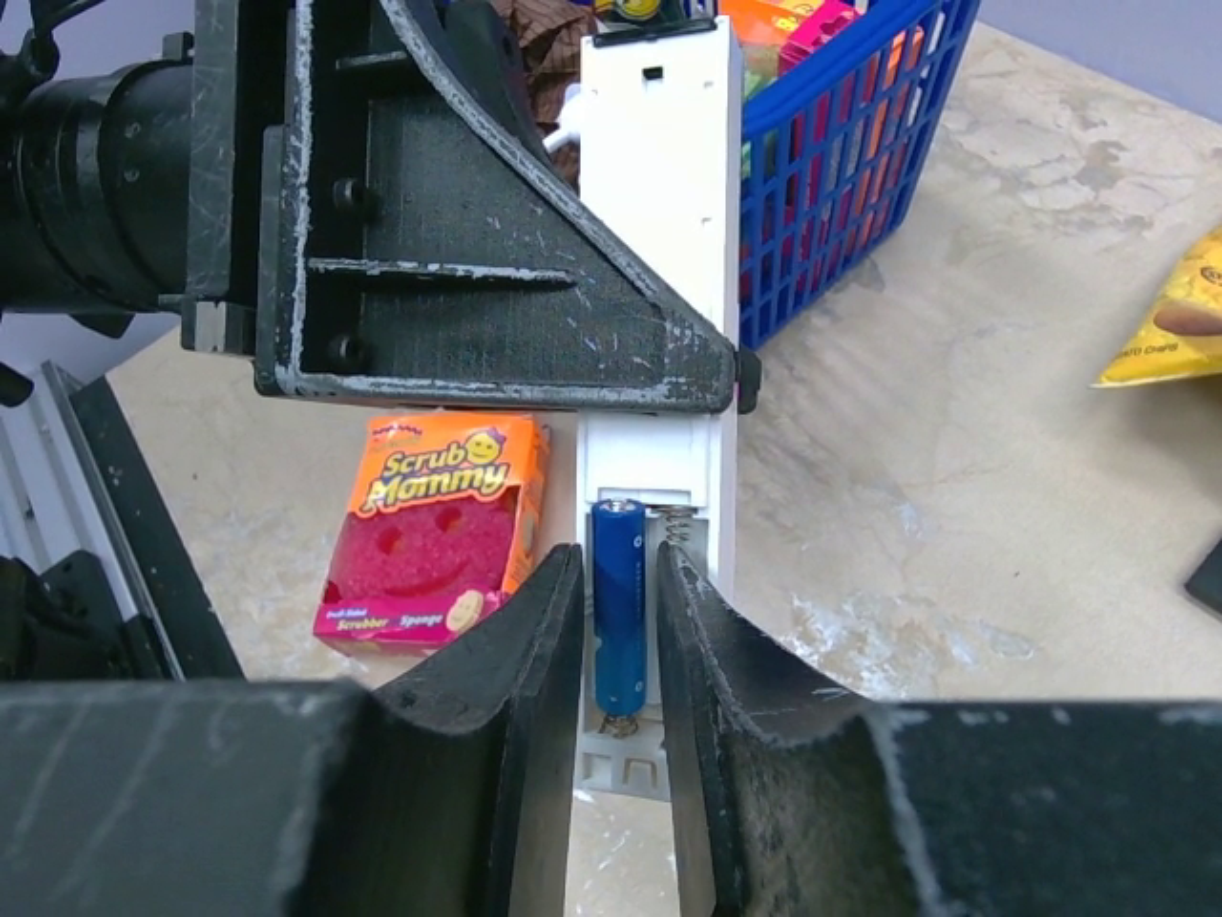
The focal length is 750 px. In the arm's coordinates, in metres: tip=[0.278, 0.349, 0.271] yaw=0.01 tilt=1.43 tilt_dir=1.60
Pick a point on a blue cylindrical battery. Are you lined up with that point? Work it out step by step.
Blue cylindrical battery: at (617, 516)
Spot straight below the gripper: (619, 560)
Gap right in the image: about 0.002 m
Gap up in the image: about 0.002 m
Image right, in the arm's axes = (cos(yaw), sin(yaw)) = (cos(0.01), sin(0.01)) = (1.000, 0.010)
Image up, in the arm's axes = (-sin(yaw), cos(yaw)) = (-0.010, 1.000)
Move = gap right * image right + gap up * image up = 0.002 * (1.000, 0.010) + 0.002 * (-0.010, 1.000) = (0.002, 0.002) m
Goal = tip + move = (0.278, 0.349) + (0.002, 0.002) = (0.280, 0.351) m
Length of the move = sqrt(0.002^2 + 0.002^2) = 0.003 m
Lined up (within 0.02 m)? 0.003 < 0.02, so yes
